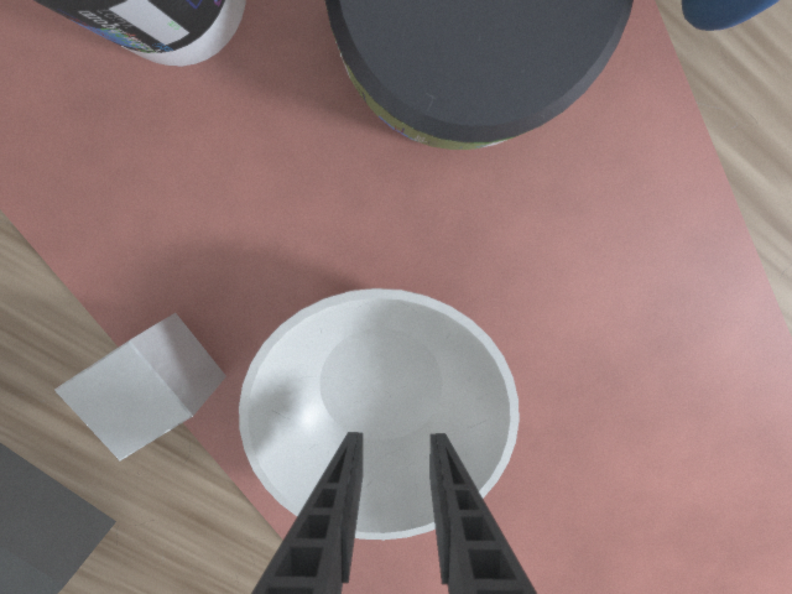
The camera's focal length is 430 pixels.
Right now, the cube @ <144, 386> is 8.6 cm from the gripper tips.
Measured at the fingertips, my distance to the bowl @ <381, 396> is 3.5 cm.
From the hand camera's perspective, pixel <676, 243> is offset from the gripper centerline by 6.7 cm up.
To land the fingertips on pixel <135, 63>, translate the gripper 8.9 cm left, 12.8 cm up and 2.9 cm forward.
